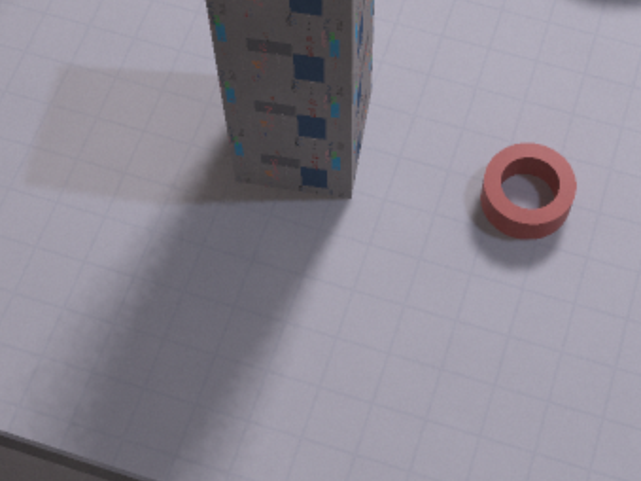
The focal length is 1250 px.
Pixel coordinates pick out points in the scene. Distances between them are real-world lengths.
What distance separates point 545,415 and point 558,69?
0.696 feet

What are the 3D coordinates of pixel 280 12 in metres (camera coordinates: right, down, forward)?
(-0.017, -0.099, 0.547)

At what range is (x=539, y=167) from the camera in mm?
686

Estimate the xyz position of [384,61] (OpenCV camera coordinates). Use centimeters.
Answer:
(3.8, -10.4, 73.1)

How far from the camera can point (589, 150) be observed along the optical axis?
70.3 centimetres

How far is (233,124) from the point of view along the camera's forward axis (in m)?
0.641

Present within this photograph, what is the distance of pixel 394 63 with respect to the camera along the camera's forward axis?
731mm

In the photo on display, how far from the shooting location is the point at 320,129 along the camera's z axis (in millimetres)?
630

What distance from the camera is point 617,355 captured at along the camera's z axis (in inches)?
25.53

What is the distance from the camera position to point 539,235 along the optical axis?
676 mm

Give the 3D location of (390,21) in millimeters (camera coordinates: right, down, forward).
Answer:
(42, -130, 744)

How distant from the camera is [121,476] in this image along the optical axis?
2.073 ft

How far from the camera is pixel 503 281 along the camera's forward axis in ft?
2.192
